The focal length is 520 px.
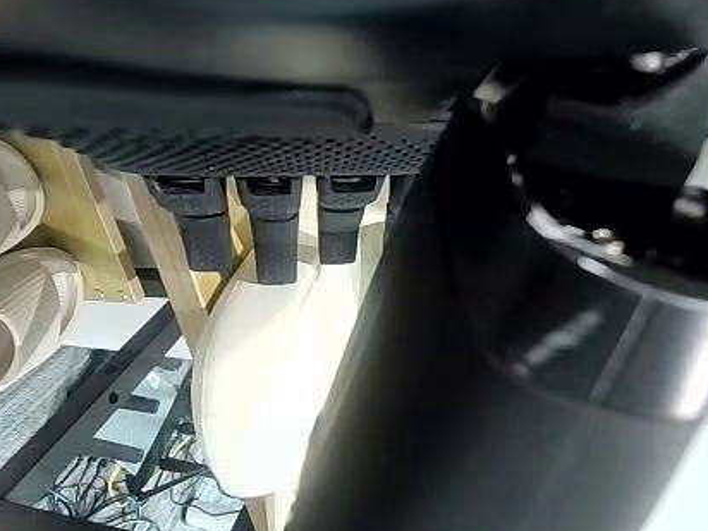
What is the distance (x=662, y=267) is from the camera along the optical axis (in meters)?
0.046

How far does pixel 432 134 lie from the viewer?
7.0 cm

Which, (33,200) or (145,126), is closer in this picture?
(145,126)

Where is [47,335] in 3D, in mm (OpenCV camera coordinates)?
(-240, 55, 405)

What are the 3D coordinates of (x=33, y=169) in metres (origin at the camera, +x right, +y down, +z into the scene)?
(-0.252, -0.076, 0.399)

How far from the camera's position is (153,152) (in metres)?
0.081

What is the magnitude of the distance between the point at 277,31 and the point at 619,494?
5.7 centimetres

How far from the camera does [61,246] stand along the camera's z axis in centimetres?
44.5

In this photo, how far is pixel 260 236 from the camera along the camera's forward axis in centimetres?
16.7

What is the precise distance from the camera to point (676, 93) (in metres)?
0.051

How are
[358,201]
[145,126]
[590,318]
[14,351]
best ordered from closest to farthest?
[590,318] → [145,126] → [358,201] → [14,351]

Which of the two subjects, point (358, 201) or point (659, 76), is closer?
point (659, 76)

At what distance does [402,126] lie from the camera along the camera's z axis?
2.62 inches

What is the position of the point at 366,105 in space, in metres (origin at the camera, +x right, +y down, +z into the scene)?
(0.001, -0.019, 0.061)

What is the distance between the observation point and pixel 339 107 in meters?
0.061

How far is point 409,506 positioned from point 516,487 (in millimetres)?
12

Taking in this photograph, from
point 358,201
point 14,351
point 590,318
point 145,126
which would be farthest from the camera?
point 14,351

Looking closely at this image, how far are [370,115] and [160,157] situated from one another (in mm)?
40

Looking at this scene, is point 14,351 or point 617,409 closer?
point 617,409

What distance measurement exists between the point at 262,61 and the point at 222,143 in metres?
0.024

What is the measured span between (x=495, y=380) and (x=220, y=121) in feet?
0.144

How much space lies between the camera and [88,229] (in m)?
0.444

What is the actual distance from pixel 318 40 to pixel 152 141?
0.112 ft
